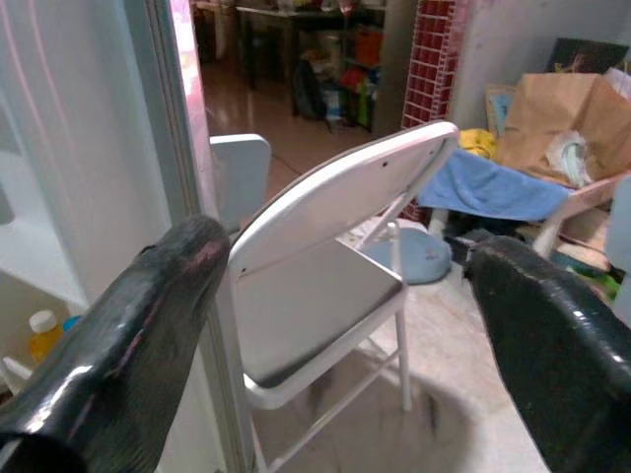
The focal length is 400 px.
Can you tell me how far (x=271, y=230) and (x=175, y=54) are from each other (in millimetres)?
173

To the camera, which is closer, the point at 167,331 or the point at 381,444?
the point at 167,331

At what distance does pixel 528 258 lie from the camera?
0.269 ft

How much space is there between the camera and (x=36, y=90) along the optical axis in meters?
0.249

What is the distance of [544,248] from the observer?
1.127 meters

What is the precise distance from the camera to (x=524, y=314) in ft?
0.252

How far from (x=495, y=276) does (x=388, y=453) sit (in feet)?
2.936

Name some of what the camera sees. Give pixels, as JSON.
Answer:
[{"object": "white folding chair", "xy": [325, 266]}]

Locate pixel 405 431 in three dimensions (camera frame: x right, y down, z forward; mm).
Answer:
(204, 448, 882)

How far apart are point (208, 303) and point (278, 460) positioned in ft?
2.306

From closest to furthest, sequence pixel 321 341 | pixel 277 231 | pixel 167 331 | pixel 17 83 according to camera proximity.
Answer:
pixel 167 331 < pixel 17 83 < pixel 277 231 < pixel 321 341

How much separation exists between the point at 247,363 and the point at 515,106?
110.3 cm

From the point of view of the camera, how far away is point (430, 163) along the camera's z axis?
1.863 ft

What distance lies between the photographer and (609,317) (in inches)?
2.51

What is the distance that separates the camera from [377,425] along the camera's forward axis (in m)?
0.889

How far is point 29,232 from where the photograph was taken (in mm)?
491

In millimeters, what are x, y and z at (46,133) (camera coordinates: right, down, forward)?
(-181, -67, 261)
